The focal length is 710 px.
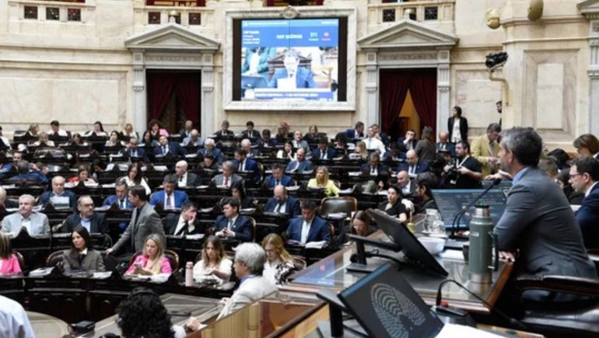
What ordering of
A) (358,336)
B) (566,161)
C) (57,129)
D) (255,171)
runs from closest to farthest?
(358,336)
(566,161)
(255,171)
(57,129)

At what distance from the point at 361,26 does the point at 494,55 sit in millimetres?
5313

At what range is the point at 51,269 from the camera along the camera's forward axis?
23.8 feet

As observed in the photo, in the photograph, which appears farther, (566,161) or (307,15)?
(307,15)

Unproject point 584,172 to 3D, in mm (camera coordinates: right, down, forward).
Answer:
(1960, 21, 4910)

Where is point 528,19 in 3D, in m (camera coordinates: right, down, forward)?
(4.45, -2.90, 13.88)

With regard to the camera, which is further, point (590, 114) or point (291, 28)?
point (291, 28)

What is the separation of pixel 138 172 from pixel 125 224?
76.8 inches

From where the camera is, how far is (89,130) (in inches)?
763

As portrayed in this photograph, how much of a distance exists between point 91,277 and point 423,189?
364 cm

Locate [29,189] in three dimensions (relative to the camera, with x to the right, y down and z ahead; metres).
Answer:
(-4.46, 0.33, 11.83)

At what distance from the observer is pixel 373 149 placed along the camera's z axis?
1577cm

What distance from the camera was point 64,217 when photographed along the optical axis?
10.3 m

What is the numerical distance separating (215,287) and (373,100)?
13.0 m

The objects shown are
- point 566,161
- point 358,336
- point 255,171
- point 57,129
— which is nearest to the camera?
point 358,336

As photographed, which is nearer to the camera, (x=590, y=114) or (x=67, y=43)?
(x=590, y=114)

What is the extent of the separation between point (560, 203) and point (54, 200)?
8.73 meters

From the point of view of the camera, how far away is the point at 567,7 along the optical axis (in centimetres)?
1370

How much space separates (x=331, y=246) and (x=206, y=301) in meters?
2.50

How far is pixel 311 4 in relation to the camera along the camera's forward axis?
20750mm

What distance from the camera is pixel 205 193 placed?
38.8 feet

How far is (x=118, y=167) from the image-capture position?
543 inches

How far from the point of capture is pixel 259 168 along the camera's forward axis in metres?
13.7
